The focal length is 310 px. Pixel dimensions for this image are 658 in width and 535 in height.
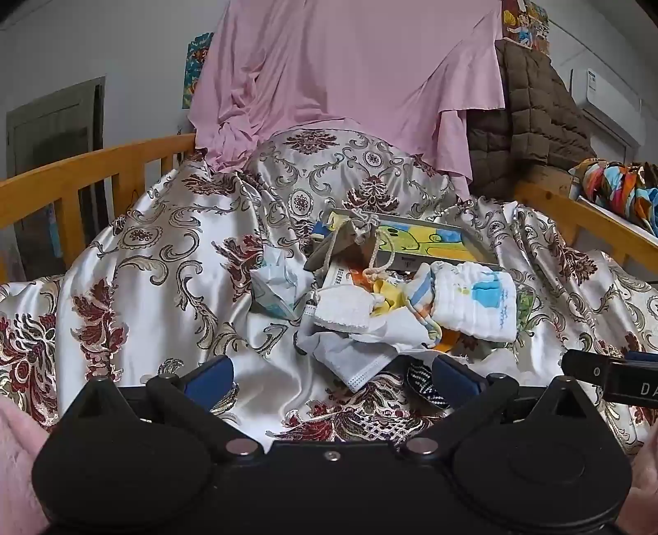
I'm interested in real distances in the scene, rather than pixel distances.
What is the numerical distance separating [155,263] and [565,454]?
15.06 inches

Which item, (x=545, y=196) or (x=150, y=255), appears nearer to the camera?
(x=150, y=255)

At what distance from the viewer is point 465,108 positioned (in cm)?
86.7

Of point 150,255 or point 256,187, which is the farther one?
point 256,187

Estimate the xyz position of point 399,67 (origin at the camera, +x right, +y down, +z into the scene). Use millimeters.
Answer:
(278, -905, 1035)

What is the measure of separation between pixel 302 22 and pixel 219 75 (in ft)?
1.35

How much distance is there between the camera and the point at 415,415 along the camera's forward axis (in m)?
0.26

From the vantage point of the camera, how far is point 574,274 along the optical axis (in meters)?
0.49

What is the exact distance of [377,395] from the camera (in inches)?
10.55

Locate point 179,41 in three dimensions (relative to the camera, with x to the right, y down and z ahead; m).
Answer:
(-0.691, -1.090, 0.929)

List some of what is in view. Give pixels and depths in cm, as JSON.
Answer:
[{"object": "crumpled tissue pack", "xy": [273, 283], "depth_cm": 34.0}, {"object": "face mask", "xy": [357, 364], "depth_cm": 25.1}, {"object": "pink sheet", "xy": [350, 74], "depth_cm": 103.2}, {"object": "beige drawstring pouch", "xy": [350, 243], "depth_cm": 40.2}, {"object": "brown quilted jacket", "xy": [530, 110], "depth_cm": 71.8}, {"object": "cartoon-printed box", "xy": [435, 243], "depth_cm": 68.4}]

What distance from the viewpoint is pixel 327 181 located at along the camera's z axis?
2.545ft

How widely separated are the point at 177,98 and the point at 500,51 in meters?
1.34

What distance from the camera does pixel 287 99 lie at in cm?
107.7

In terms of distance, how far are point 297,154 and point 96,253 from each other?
0.63 metres

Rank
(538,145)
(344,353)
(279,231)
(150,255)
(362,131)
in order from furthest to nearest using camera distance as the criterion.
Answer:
(362,131) > (538,145) > (279,231) > (150,255) > (344,353)

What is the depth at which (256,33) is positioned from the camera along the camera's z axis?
3.077 feet

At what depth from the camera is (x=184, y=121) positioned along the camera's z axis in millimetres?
1122
